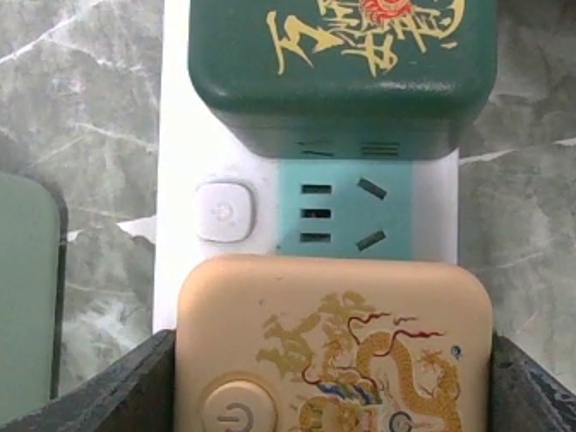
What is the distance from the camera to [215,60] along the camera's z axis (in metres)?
0.138

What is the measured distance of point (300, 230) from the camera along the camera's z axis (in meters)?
0.192

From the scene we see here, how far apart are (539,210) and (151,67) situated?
0.147m

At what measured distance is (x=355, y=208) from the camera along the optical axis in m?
0.191

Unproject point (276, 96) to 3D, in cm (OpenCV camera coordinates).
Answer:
(-0.2, -2.1, 13.6)

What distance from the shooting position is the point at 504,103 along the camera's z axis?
0.210 meters

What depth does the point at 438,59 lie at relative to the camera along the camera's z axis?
13.1 cm

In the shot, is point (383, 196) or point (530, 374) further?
point (383, 196)

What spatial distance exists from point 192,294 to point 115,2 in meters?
0.181

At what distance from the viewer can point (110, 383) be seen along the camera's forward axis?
0.112 meters

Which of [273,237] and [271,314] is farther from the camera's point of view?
[273,237]

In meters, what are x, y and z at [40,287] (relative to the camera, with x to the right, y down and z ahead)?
(-0.086, 0.025, 0.269)

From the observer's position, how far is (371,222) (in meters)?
0.190

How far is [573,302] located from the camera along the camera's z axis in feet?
0.640

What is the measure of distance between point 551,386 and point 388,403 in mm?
30

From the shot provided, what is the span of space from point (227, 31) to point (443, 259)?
86 millimetres

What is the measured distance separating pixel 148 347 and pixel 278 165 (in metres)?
0.075

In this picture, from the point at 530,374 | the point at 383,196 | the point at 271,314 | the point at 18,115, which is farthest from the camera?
the point at 18,115

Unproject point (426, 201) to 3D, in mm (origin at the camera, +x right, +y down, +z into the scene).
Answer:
(36, -4, 189)

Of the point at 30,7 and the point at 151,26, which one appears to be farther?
the point at 30,7

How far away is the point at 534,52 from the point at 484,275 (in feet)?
0.213

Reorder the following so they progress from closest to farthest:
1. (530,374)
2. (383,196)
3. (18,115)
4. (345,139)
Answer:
(530,374)
(345,139)
(383,196)
(18,115)

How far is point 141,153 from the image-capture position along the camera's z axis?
0.272 m
